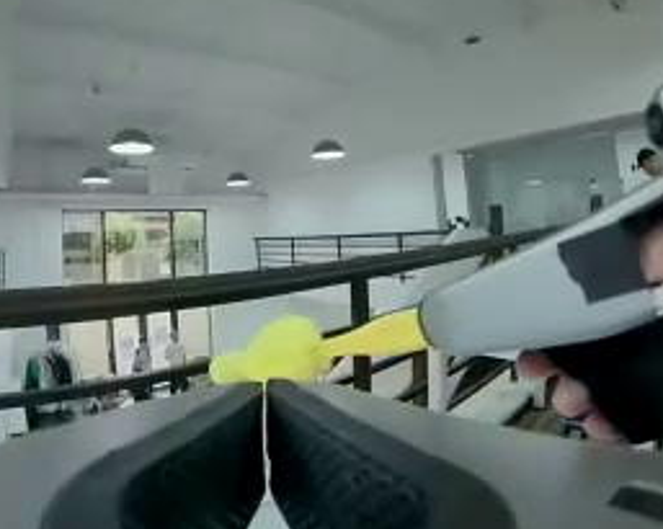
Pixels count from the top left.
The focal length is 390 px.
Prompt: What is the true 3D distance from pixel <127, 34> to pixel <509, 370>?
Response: That's roughly 4.79 m.

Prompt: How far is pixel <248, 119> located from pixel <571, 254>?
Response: About 6.80 m apart.

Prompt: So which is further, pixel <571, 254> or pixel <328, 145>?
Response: Pixel <328, 145> sits farther back.

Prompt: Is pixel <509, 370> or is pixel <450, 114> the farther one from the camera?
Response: I'd go with pixel <450, 114>.

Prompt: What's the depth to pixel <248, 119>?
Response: Depth: 6.26 m.

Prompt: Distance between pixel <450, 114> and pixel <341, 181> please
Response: About 2.01 m, straight-line.

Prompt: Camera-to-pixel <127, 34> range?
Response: Around 3.45 m.

